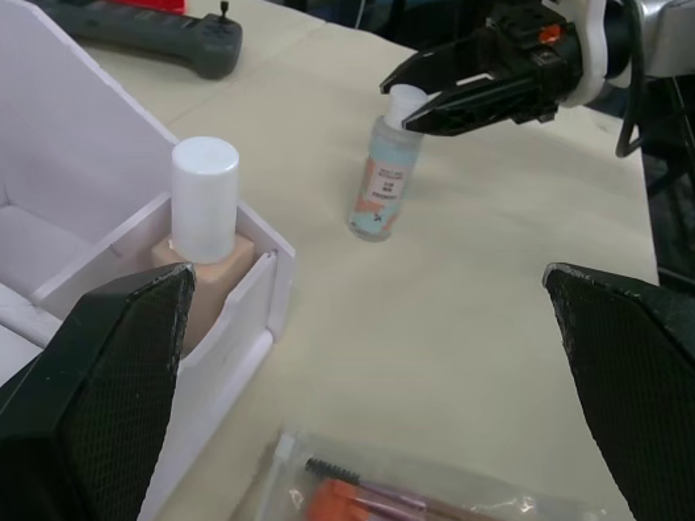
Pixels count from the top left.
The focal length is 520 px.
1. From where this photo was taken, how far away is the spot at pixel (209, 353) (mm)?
196 millimetres
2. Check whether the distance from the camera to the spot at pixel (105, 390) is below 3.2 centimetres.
nope
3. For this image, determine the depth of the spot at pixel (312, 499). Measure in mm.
218 millimetres
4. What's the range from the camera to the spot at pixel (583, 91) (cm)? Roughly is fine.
31 centimetres
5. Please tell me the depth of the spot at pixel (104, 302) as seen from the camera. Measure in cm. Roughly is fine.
7 centimetres
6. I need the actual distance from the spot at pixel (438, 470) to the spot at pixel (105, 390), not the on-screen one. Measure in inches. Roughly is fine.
8 inches
